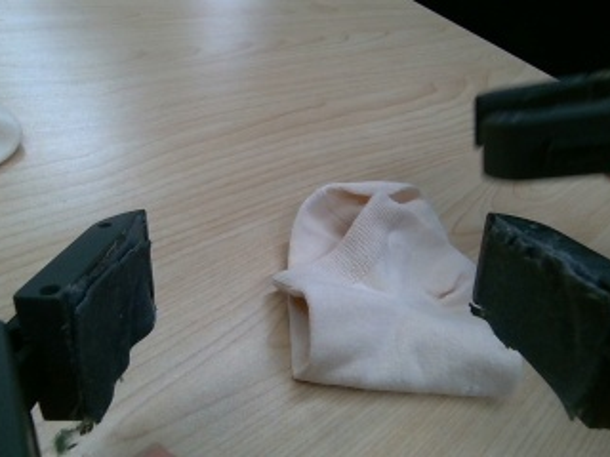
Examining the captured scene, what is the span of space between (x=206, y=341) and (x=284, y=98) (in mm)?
192

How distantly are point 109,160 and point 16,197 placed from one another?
4.5 cm

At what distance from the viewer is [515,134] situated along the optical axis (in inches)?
5.92

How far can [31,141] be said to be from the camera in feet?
0.618

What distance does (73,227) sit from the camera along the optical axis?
0.530ft

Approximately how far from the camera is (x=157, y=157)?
0.676 feet

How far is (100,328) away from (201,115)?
196mm

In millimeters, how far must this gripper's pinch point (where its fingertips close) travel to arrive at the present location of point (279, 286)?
55

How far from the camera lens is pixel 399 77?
0.367 metres

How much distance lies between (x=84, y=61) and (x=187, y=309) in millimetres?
192

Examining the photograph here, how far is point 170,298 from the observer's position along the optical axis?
153 millimetres

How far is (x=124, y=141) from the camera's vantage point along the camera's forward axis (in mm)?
207

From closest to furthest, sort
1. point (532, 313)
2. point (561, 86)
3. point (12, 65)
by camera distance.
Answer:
point (532, 313) < point (561, 86) < point (12, 65)

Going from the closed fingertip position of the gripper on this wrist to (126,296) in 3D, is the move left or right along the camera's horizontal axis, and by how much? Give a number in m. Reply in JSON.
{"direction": "left", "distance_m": 0.036}

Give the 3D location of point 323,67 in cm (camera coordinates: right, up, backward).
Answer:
(1.4, 13.1, -33.7)

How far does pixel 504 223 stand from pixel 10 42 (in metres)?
0.294

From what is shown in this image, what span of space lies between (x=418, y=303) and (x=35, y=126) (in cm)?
20.1

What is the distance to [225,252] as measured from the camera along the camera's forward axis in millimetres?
176

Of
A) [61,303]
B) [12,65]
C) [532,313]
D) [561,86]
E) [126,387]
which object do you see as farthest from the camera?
[12,65]

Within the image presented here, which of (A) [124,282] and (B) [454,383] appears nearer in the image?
(A) [124,282]

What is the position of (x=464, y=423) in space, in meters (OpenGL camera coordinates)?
(0.057, -0.070, -0.153)

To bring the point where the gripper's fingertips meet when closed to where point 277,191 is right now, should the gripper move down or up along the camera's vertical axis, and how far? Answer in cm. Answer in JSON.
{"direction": "up", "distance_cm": 2.7}

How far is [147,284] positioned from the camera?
8.8cm

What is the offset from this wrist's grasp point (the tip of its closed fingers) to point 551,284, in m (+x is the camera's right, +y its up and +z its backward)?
(0.043, -0.003, 0.037)

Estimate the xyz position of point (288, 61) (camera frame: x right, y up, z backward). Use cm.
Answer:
(-1.3, 13.2, -32.7)

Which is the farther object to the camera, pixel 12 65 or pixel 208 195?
pixel 12 65
